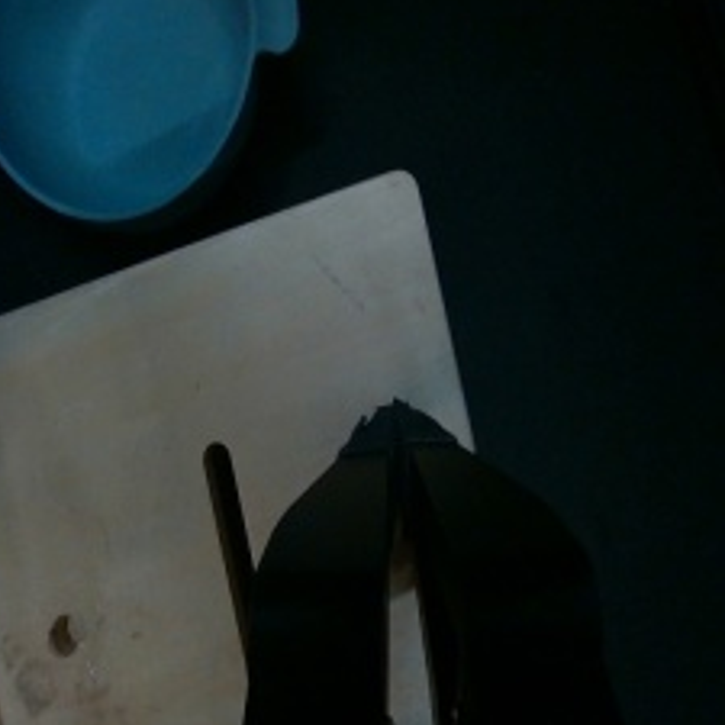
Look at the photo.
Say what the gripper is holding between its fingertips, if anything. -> The gripper doesn't appear to be holding anything, as its fingertips are closed together.
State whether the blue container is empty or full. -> The blue container looks empty.
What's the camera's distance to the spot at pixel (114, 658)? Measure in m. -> About 0.147 meters.
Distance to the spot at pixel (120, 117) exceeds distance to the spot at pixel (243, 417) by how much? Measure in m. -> About 0.101 meters.
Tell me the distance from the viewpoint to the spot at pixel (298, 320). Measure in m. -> About 0.151 meters.
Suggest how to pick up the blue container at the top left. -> Grip it by the rim.
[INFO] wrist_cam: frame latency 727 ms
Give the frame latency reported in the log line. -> 727 ms
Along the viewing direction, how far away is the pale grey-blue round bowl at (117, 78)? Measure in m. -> About 0.252 meters.
